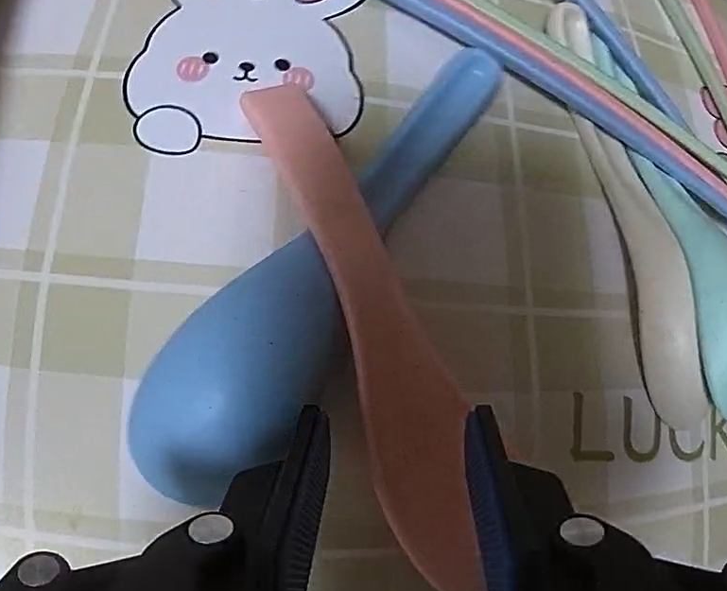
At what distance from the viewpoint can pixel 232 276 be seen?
0.143 meters

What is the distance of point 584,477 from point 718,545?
0.065 m

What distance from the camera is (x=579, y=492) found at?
0.490ft

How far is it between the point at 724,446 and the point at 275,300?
15.5 cm

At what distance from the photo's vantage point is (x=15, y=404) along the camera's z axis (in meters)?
0.122

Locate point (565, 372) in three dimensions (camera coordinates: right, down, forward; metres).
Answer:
(0.057, 0.022, 0.158)

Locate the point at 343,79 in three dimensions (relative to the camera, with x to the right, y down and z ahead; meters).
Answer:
(-0.006, -0.064, 0.166)

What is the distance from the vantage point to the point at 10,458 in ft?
0.388

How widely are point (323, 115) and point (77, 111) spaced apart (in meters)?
0.072

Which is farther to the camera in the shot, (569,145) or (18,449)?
(569,145)

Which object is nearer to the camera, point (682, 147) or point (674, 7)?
point (682, 147)

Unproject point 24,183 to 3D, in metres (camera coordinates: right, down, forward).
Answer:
(-0.092, -0.029, 0.135)

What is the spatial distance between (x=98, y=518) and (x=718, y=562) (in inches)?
7.39

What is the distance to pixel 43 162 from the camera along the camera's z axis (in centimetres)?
13.8

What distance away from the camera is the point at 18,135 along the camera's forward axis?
13.8cm

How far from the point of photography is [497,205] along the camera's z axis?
167 mm

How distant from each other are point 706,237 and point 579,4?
0.307 feet

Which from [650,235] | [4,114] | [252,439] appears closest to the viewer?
[252,439]

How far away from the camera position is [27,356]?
126 millimetres

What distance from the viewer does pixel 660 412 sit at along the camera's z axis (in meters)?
0.161

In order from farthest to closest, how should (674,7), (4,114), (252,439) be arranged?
(674,7), (4,114), (252,439)

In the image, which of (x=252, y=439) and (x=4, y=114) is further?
(x=4, y=114)

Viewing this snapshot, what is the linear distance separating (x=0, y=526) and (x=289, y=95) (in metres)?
0.136
